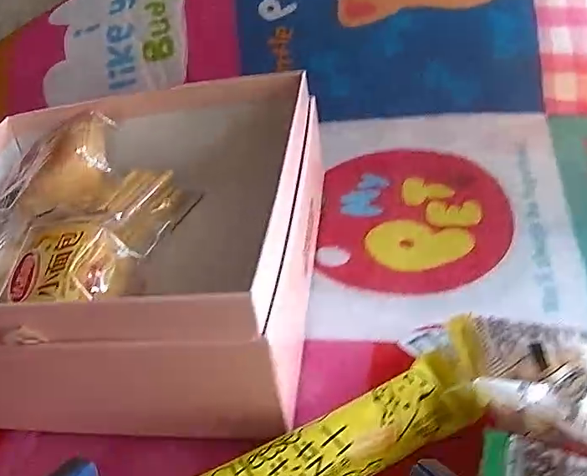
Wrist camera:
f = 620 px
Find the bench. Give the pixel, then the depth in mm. I can't find the bench in this picture.
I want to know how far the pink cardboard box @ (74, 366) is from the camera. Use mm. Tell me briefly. Somewhere near 210 mm.
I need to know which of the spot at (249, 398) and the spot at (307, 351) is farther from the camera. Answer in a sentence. The spot at (307, 351) is more distant.
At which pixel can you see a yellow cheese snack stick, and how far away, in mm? (285, 474), 188 mm
